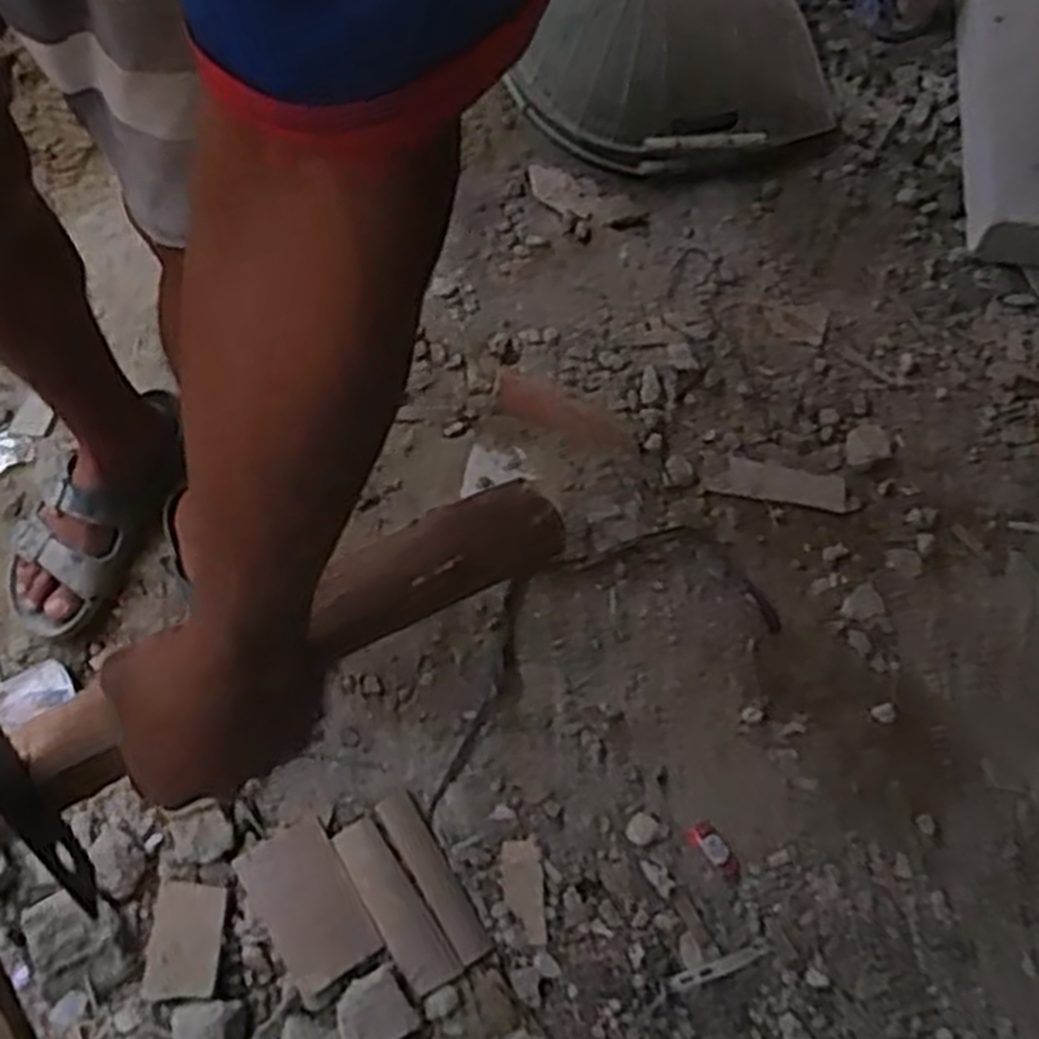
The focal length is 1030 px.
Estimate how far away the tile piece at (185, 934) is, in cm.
86.0
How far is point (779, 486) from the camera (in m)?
1.097
